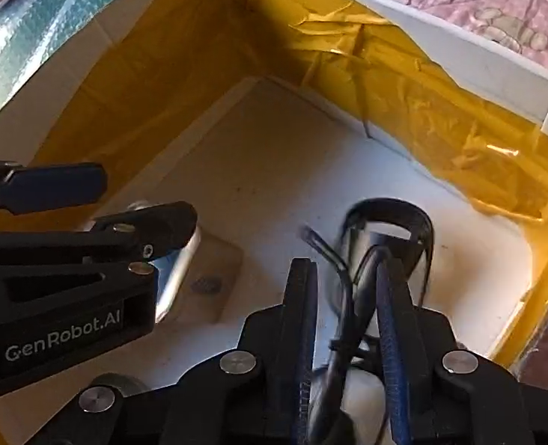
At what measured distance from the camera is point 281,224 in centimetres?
26.4

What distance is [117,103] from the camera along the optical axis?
24.1cm

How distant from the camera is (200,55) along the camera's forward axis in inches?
10.22

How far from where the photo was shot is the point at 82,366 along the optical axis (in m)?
0.261

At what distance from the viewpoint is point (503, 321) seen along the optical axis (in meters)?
0.208

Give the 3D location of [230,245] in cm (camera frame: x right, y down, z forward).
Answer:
(-2.5, 1.4, 26.7)

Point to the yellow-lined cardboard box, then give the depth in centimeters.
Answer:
[496, 78], 14.2 centimeters

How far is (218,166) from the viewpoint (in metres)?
0.289

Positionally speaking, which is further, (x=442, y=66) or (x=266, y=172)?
(x=266, y=172)

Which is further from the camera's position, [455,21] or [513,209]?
[455,21]

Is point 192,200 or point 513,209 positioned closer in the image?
point 513,209

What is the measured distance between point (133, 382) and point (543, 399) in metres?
0.224

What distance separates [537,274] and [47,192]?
0.229 m

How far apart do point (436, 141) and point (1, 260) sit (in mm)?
188

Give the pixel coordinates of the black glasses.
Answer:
(372, 257)

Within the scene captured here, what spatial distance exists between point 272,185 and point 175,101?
78 millimetres

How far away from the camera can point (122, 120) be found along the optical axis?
25.0 cm

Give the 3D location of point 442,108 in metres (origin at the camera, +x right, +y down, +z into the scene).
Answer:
(0.072, -0.048, 0.184)

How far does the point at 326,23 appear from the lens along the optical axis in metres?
0.191
